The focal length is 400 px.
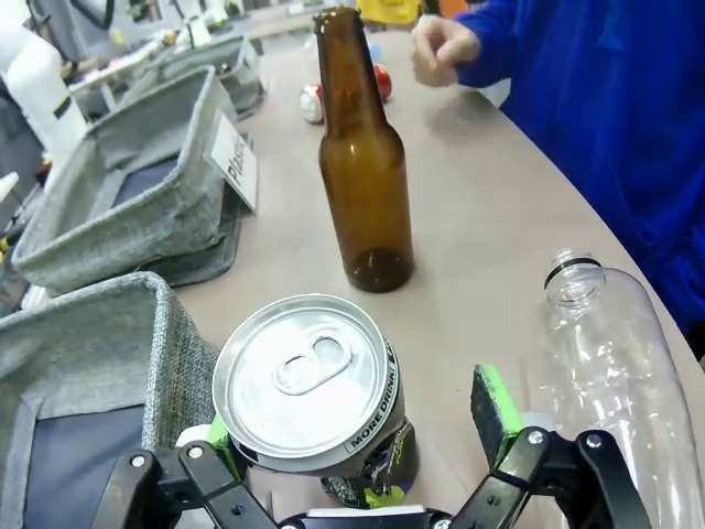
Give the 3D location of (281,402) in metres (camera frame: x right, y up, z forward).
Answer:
(-0.021, -0.037, 0.110)

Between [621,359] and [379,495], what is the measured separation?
140mm

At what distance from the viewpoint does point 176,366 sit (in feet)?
0.59

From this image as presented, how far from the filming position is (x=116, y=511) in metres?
0.07

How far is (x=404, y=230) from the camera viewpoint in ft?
0.88

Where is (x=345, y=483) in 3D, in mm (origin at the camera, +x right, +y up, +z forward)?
(-4, -94, 162)

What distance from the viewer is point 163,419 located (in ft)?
0.51

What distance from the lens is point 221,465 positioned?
0.10 m

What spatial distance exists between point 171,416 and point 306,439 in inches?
3.74

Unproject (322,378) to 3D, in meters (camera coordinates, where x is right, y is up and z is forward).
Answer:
(-0.009, -0.030, 0.112)

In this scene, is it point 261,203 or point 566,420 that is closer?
point 566,420

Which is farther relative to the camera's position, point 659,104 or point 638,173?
point 638,173

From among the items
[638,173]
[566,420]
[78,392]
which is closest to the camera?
[566,420]

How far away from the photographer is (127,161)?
514mm

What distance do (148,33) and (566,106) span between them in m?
3.10

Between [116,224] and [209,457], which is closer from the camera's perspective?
[209,457]

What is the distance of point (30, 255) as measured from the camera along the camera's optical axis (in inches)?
11.12

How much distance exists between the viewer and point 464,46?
386mm

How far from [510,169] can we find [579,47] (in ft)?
0.51

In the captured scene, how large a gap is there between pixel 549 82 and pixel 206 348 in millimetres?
438

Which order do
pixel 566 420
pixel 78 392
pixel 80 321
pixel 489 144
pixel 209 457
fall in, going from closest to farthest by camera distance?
pixel 209 457 < pixel 566 420 < pixel 80 321 < pixel 78 392 < pixel 489 144

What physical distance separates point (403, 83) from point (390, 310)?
1.459 feet

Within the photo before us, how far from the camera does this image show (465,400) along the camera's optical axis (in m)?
0.23
